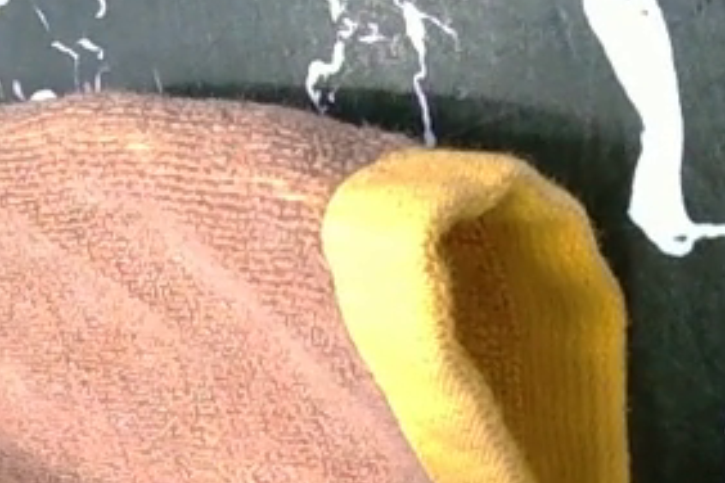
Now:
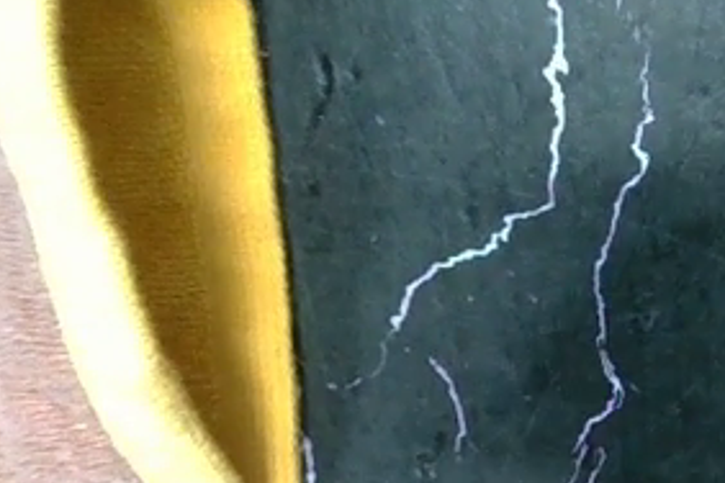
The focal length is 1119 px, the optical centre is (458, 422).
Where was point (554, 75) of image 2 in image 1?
out of view
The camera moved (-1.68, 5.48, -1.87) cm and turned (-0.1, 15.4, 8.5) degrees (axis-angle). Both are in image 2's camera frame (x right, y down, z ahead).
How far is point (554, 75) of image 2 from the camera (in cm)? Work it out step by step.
Same point in image 1: out of view, so can't triangulate
Estimated depth ≈ 15.2 cm
